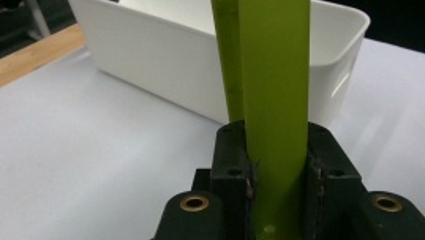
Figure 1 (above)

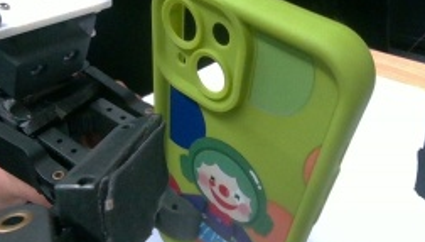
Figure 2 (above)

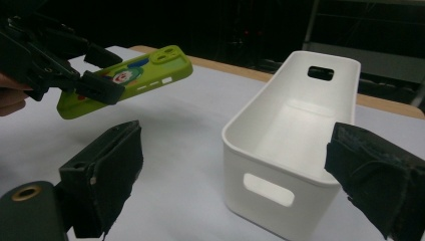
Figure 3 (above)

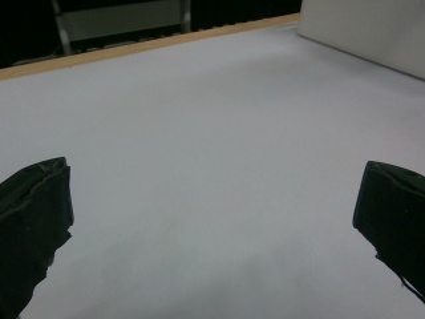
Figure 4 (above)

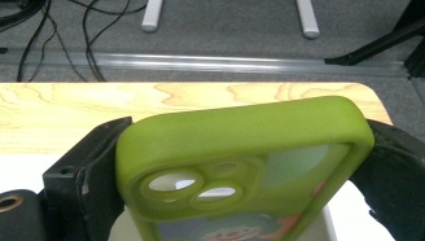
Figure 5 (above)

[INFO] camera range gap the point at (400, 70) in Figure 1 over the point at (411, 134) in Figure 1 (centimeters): 7
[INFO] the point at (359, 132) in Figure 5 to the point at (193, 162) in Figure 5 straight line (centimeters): 4
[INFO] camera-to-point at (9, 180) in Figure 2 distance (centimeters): 23
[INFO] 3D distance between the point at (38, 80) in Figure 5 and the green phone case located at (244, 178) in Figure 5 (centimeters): 126
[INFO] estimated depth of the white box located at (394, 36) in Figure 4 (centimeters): 39
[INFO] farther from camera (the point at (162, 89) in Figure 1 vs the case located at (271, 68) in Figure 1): point at (162, 89) in Figure 1
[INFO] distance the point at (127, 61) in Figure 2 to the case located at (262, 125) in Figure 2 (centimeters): 114
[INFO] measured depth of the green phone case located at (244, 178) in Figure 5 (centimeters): 8
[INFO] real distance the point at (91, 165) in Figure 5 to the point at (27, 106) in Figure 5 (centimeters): 27
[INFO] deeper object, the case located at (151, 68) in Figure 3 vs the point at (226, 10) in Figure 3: point at (226, 10) in Figure 3
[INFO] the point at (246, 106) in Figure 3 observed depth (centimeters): 21
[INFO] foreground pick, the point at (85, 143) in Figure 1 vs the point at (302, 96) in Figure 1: point at (302, 96) in Figure 1
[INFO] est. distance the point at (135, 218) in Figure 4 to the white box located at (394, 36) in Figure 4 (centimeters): 40
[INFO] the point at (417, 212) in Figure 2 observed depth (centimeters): 31
